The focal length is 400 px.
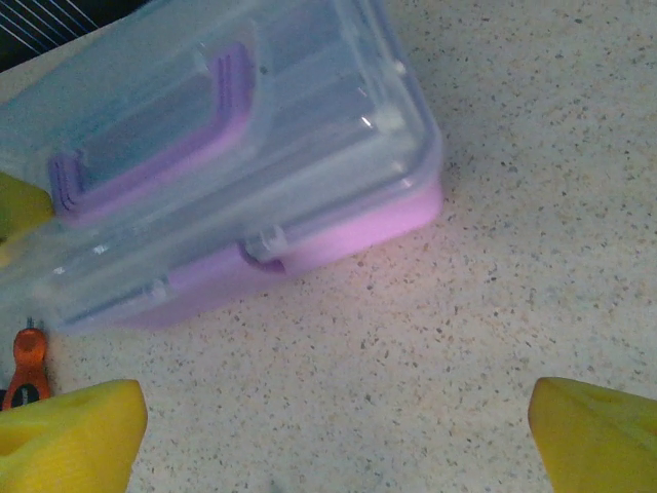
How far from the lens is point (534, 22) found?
0.869 feet

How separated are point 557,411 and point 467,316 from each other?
0.504ft

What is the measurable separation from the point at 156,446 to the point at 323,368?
0.14 meters

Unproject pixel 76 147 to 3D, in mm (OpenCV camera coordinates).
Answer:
(-151, -61, 237)

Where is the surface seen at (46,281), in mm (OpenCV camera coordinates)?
(-152, 17, 213)

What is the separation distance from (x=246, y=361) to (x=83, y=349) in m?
0.17

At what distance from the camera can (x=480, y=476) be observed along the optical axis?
209mm

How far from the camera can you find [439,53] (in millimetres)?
286

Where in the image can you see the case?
(226,154)

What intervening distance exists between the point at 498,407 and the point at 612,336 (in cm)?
6.8

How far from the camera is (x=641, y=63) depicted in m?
0.23

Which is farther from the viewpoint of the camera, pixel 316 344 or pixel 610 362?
pixel 316 344

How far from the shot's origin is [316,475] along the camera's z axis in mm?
242

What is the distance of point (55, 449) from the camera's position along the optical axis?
2.58 inches

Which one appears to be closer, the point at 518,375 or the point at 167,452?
the point at 518,375

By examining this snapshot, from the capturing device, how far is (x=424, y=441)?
224 millimetres

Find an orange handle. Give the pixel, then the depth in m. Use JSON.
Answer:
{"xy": [29, 365], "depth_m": 0.343}

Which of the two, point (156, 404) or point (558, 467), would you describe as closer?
point (558, 467)

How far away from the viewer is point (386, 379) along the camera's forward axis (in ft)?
0.79
